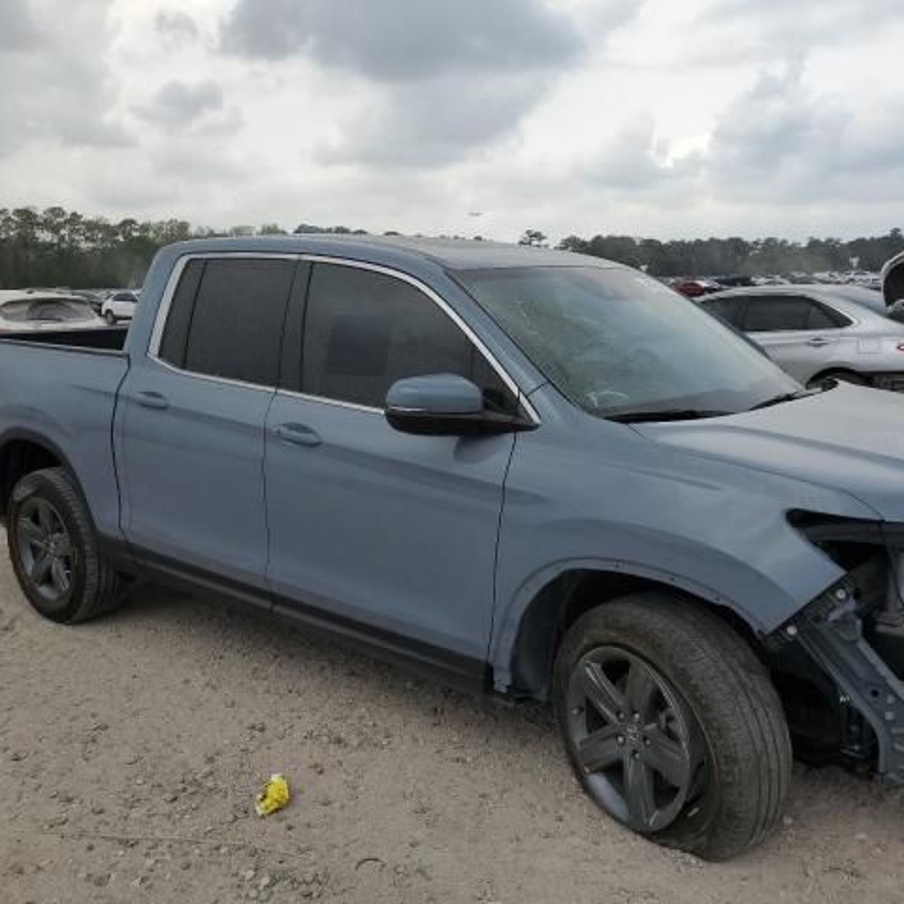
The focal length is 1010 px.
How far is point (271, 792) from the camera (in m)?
3.35
